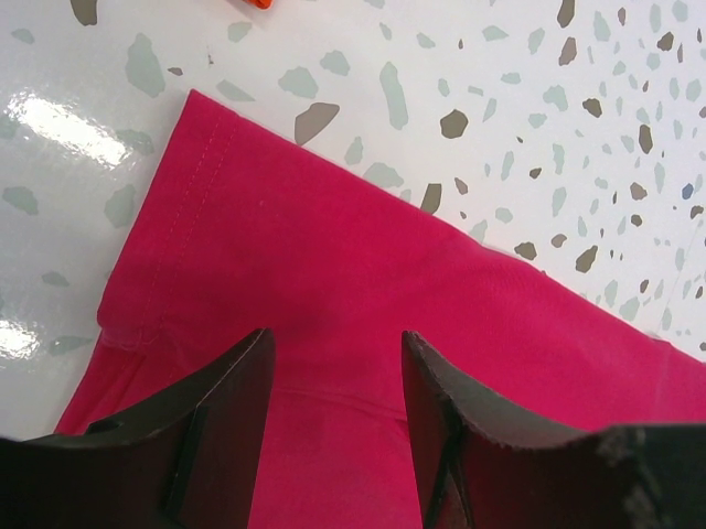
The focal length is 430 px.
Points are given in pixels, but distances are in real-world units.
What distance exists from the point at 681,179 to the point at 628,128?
0.078 metres

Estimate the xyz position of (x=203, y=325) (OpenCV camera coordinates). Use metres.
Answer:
(-0.062, 0.023, 0.169)

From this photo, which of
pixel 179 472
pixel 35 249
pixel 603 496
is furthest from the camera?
pixel 35 249

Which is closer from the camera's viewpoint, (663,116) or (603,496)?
(603,496)

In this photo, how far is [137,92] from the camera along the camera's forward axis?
0.162 meters

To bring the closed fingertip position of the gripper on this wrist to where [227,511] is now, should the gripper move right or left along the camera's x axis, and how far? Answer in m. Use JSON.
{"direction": "left", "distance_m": 0.021}

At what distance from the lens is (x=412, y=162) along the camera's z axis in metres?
0.220

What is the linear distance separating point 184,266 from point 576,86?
0.256m

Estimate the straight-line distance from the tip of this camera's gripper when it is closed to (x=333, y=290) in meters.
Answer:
0.056

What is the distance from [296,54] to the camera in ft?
0.617

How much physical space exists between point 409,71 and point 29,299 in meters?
0.192

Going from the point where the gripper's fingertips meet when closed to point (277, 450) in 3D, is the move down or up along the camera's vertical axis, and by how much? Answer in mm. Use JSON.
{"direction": "down", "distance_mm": 60}

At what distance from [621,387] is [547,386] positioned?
0.078 meters

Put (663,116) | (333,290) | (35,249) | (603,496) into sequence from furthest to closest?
(663,116)
(333,290)
(35,249)
(603,496)

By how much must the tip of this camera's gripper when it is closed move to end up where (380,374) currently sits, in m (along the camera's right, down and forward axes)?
(0.018, 0.029, 0.069)

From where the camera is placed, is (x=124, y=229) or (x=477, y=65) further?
(x=477, y=65)

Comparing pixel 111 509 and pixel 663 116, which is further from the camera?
pixel 663 116

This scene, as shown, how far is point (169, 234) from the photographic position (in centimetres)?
16.2

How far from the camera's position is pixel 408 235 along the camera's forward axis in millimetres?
215

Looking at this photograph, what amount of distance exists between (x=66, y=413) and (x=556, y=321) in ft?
0.856

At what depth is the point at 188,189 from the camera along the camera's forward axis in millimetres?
162

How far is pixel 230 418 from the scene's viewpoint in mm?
95

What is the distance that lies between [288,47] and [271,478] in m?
0.196

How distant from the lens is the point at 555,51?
257 mm

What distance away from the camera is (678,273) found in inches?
13.58

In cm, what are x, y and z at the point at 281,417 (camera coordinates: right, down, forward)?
(-3.6, 6.9, 19.8)

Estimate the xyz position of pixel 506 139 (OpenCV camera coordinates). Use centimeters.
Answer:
(8.5, -7.4, 24.7)
